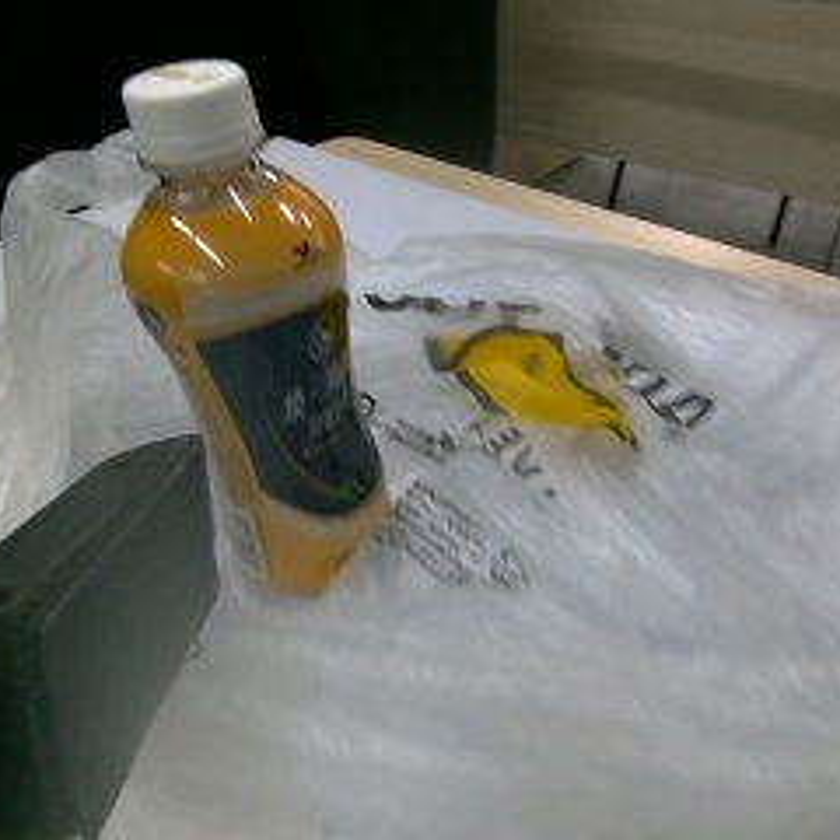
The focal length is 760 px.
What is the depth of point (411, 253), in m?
0.444
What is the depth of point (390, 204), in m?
0.504
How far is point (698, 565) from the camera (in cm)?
26.3
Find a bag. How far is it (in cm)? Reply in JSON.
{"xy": [600, 656], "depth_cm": 23.7}
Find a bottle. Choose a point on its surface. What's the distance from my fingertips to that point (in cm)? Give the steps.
Where the fingertips would meet: at (538, 463), depth ≈ 11.2 cm
Bottle: at (236, 246), depth ≈ 18.9 cm
Ahead = object depth - fingertip depth = 18.9 - 11.2 = 7.7 cm
Right of the fingertips ≈ -6.9 cm
Down from the fingertips ≈ -5.0 cm
Straight-line distance = sqrt(ahead^2 + right^2 + down^2) = sqrt(7.7^2 + (-6.9)^2 + (-5.0)^2) = 11.5 cm
